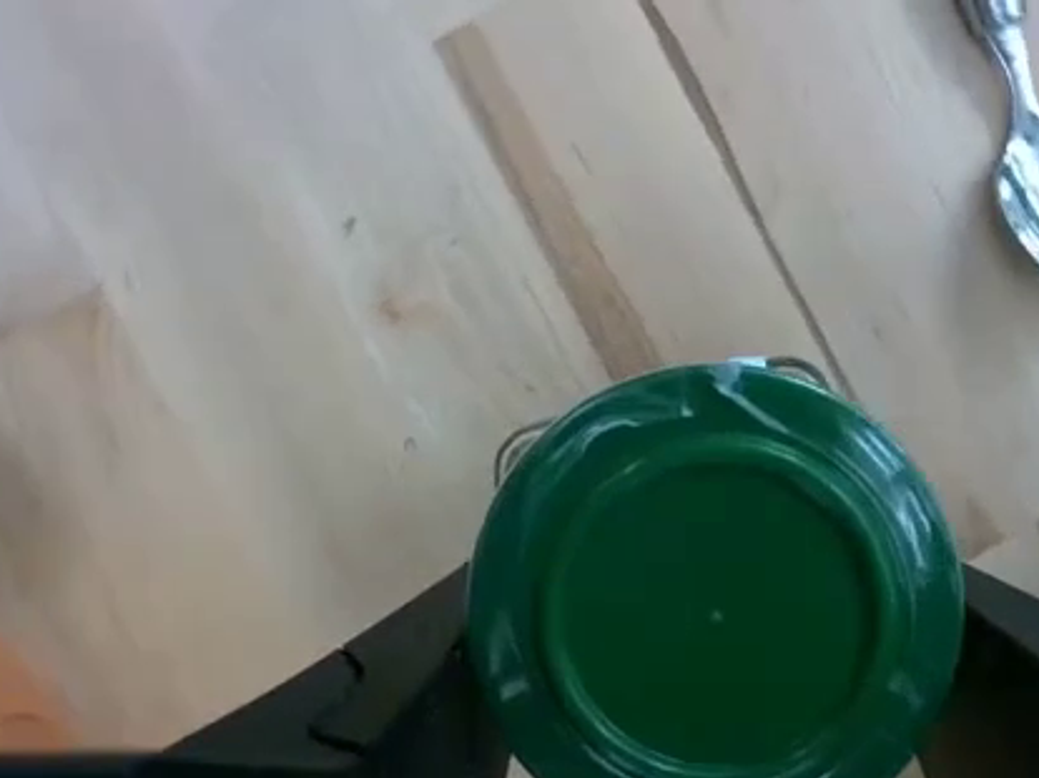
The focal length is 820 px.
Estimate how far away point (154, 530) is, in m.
0.176
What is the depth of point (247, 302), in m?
0.175
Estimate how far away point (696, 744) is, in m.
0.073
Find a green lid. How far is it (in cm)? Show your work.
Pixel: (719, 596)
Edges: (500, 724), (930, 486)
Span in pixels = sqrt((930 - 500)^2 + (724 - 486)^2) = 491 px
Real span: about 4.5 cm
Depth = focal length * real span / span in pixels = 820 * 4.5 / 491 = 7.5 cm
